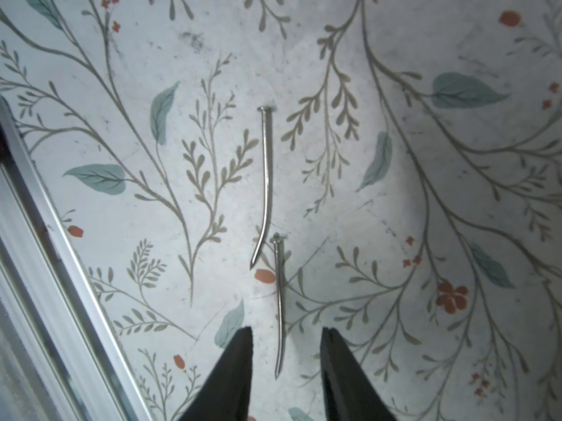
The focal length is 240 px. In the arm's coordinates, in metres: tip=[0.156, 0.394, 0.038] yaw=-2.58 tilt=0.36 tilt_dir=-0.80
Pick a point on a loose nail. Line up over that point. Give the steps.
Loose nail: at (280, 309)
Going straight down, the gripper lands at: (295, 304)
Error right in the picture ~ -0.007 m
Error up in the picture ~ -0.002 m
Picture right, in the arm's axes = (cos(yaw), sin(yaw)) = (cos(-2.58), sin(-2.58)) = (-0.846, -0.533)
Picture up, in the arm's axes = (-sin(yaw), cos(yaw)) = (0.533, -0.846)
Move = error right * picture right + error up * picture up = -0.007 * (-0.846, -0.533) + (-0.002) * (0.533, -0.846) = (0.005, 0.005) m
Goal = tip + move = (0.156, 0.394) + (0.005, 0.005) = (0.161, 0.399) m
Length of the move = sqrt(0.005**2 + 0.005**2) = 0.007 m
Already lined up (within 0.02 m)? 0.007 < 0.02, so yes
